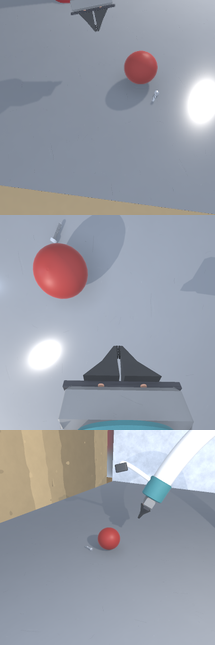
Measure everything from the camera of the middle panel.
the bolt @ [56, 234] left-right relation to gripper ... left
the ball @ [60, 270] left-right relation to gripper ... left
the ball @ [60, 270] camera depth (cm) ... 15.4
